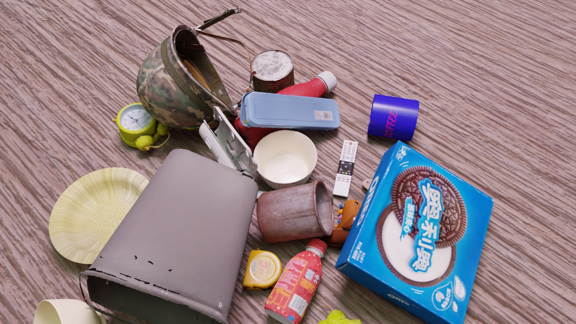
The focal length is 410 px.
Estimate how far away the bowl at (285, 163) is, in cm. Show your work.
Edges: (253, 158), (317, 158)
True size parallel to the image plane ≈ 11.8 cm
Size in the image = 317 - 253 = 64 px
Depth = focal length × true size / size in the image = 410 × 11.8 / 64 = 75.6 cm
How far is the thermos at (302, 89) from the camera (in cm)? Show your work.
Edges: (242, 137), (329, 71)
True size parallel to the image plane ≈ 22.0 cm
Size in the image = √((329 - 242)² + (137 - 71)²) = 109 px
Depth = focal length × true size / size in the image = 410 × 22.0 / 109 = 82.8 cm
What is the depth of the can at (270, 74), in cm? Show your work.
Edges: (273, 49), (273, 93)
True size parallel to the image plane ≈ 9.2 cm
Size in the image = 93 - 49 = 44 px
Depth = focal length × true size / size in the image = 410 × 9.2 / 44 = 85.7 cm
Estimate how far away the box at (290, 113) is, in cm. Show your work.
Edges: (240, 109), (339, 113)
True size parallel to the image plane ≈ 18.8 cm
Size in the image = √((339 - 240)² + (113 - 109)²) = 99 px
Depth = focal length × true size / size in the image = 410 × 18.8 / 99 = 77.9 cm
